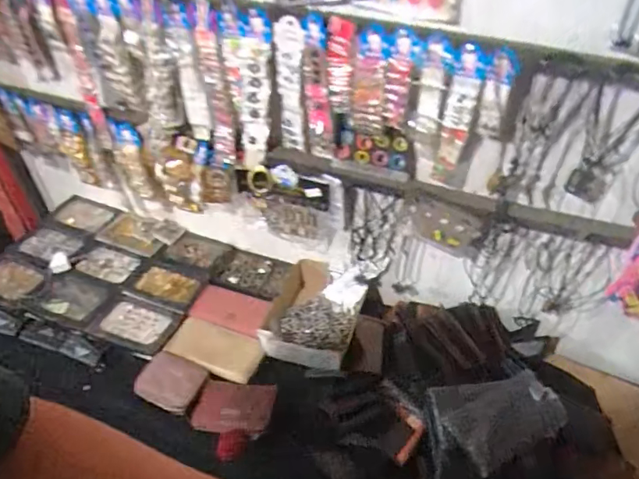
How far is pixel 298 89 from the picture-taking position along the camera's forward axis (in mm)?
799

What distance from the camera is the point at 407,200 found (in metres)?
0.846

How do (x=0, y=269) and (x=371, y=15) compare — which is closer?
(x=371, y=15)

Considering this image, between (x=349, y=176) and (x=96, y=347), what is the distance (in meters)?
0.633

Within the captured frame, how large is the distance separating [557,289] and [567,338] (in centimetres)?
17.5

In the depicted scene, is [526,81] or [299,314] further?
[299,314]

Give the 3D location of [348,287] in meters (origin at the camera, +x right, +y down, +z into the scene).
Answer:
(0.066, 0.107, 1.054)

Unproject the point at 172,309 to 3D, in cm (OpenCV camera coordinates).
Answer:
(-32.9, 15.7, 108.9)

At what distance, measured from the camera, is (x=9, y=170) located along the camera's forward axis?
1.278 metres

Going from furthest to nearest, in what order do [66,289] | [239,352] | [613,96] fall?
[66,289], [239,352], [613,96]

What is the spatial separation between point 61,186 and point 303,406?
3.052ft

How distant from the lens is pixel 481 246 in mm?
891

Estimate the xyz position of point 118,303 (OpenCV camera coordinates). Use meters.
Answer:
(-0.449, 0.143, 1.100)

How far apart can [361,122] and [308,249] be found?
15.20 inches

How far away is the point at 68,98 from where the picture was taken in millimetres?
1085

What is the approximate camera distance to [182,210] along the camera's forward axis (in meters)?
1.229

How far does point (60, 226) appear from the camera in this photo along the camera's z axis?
127.3cm

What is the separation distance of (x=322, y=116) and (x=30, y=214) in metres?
0.959

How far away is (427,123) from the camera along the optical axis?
74.7 cm

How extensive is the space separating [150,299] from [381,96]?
0.701 metres

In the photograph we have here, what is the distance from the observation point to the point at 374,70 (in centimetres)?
72.2

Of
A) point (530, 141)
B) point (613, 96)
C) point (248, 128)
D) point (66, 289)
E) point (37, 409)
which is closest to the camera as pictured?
point (37, 409)

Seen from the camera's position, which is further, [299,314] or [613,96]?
[299,314]
